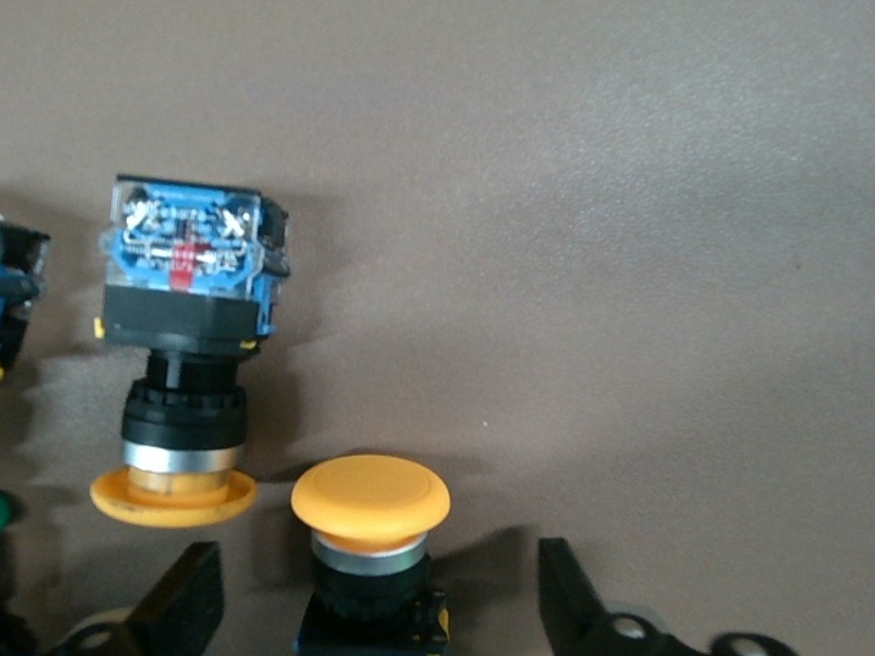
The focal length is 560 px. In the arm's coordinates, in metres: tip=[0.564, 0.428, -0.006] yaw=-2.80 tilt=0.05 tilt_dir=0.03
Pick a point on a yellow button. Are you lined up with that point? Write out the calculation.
Yellow button: at (368, 538)
Where the gripper would land: (380, 551)
Error right in the picture ≈ 0.001 m
Error up in the picture ≈ 0.019 m
Picture right, in the arm's axes = (cos(yaw), sin(yaw)) = (cos(-2.80), sin(-2.80)) = (-0.942, -0.335)
Picture up, in the arm's axes = (-sin(yaw), cos(yaw)) = (0.335, -0.942)
Move = error right × picture right + error up × picture up = 0.001 × (-0.942, -0.335) + 0.019 × (0.335, -0.942) = (0.005, -0.018) m
New position = tip + move = (0.564, 0.428) + (0.005, -0.018) = (0.569, 0.410) m
Distance to move = √(0.005² + (-0.018)²) = 0.019 m
Lined up (within 0.02 m)? 0.019 < 0.02, so yes
